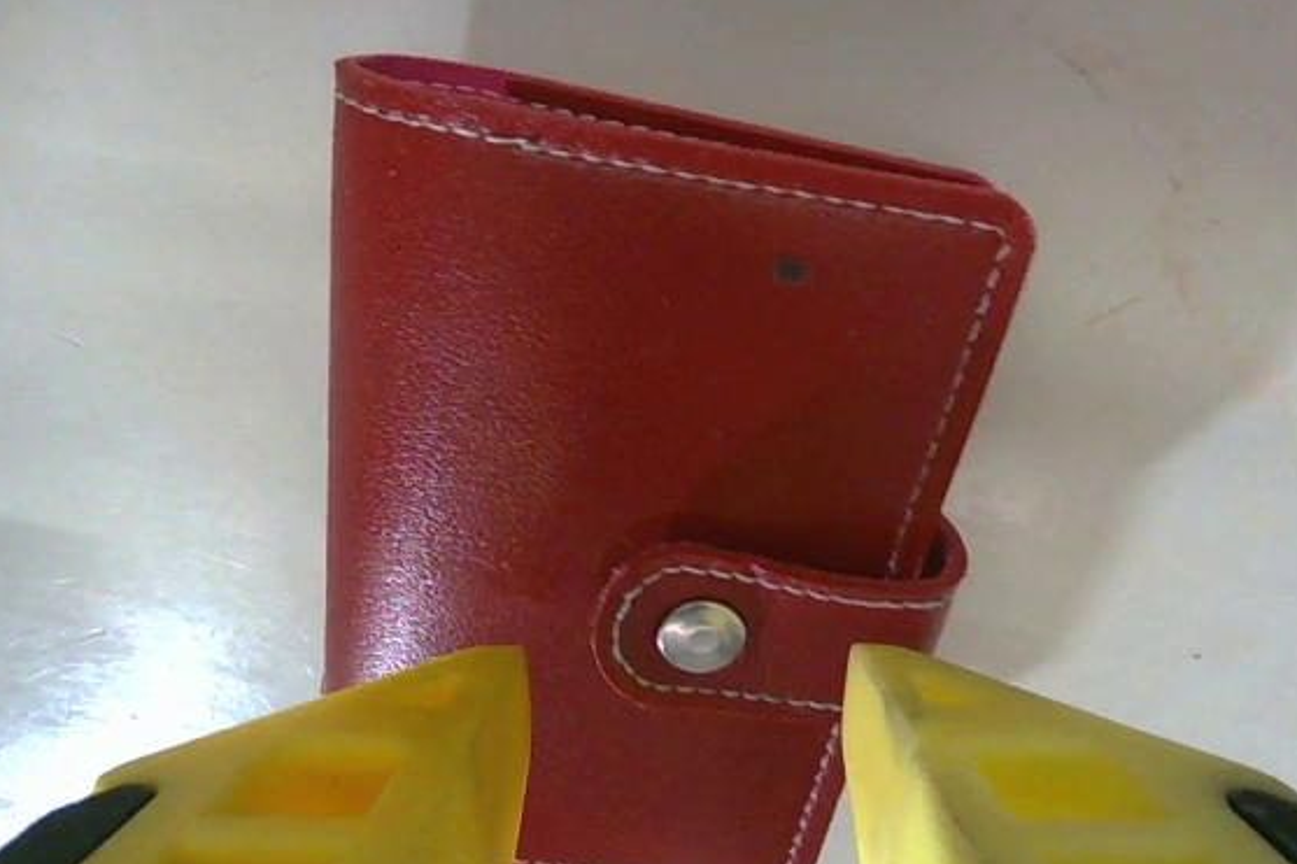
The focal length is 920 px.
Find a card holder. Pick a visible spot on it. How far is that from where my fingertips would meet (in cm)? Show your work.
Where the fingertips would meet: at (688, 693), depth ≈ 9.4 cm
Card holder: at (636, 459), depth ≈ 9.8 cm
Ahead = object depth − fingertip depth = 9.8 − 9.4 = 0.4 cm
Right of the fingertips ≈ -0.5 cm
Down from the fingertips ≈ -2.4 cm
Straight-line distance = √(ahead² + right² + down²) = √(0.4² + (-0.5)² + (-2.4)²) = 2.5 cm
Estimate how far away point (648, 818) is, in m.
0.121
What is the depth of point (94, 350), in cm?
13.1
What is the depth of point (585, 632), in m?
0.107
